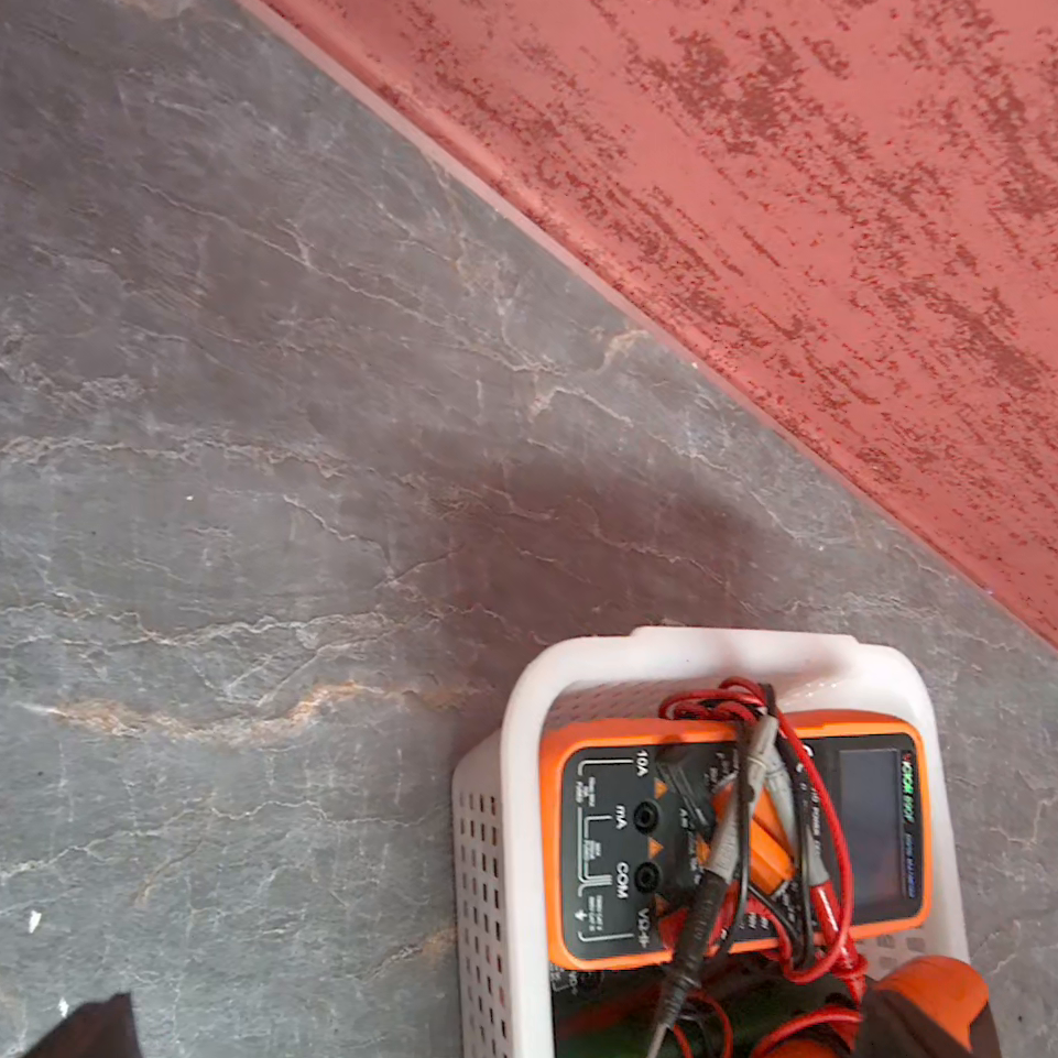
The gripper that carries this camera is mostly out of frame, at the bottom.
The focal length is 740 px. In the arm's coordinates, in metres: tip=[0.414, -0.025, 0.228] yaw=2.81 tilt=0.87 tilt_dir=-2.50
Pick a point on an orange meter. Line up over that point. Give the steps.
Orange meter: at (873, 826)
Going straight down, the gripper lands at: (163, 876)
Error right in the picture ≈ 0.235 m
Error up in the picture ≈ 0.014 m
Picture right, in the arm's axes = (cos(yaw), sin(yaw)) = (cos(2.81), sin(2.81)) = (-0.946, 0.326)
Picture up, in the arm's axes = (-sin(yaw), cos(yaw)) = (-0.326, -0.946)
Move = error right · picture right + error up · picture up = 0.235 · (-0.946, 0.326) + 0.014 · (-0.326, -0.946) = (-0.227, 0.063) m
New position = tip + move = (0.414, -0.025) + (-0.227, 0.063) = (0.187, 0.038) m
Distance to move = √((-0.227)² + 0.063²) = 0.236 m
Lined up before the move (within 0.02 m)? 0.236 ≥ 0.02, so no
